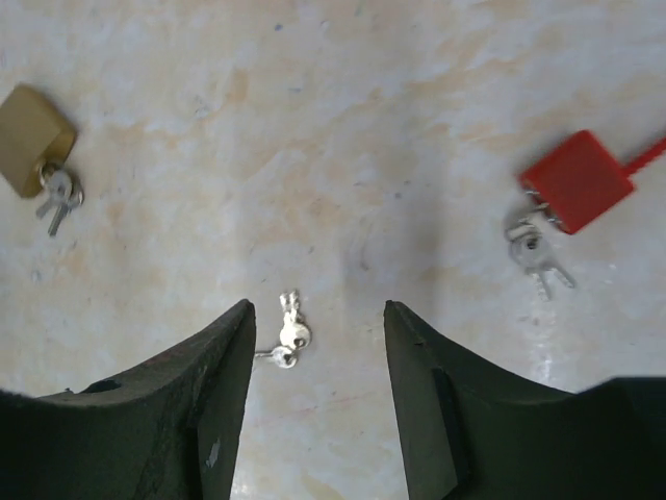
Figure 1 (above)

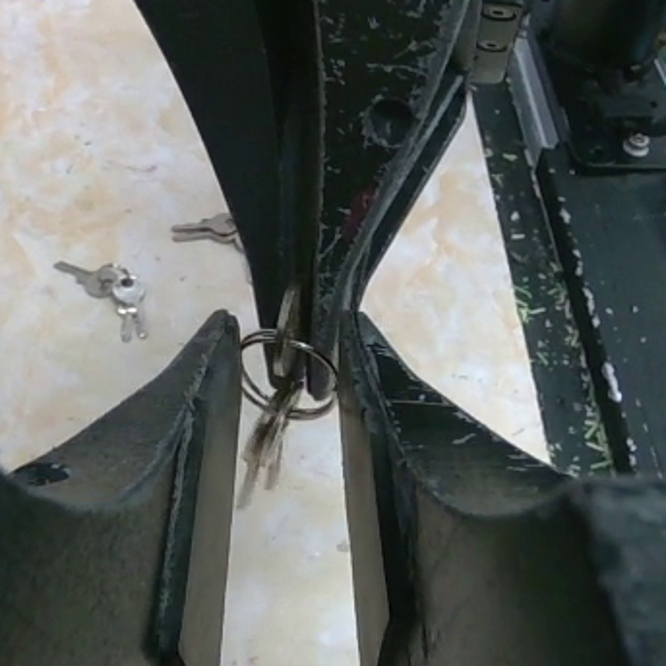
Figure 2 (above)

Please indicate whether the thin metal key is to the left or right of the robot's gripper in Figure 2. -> Left.
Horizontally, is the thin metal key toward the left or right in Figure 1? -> Right.
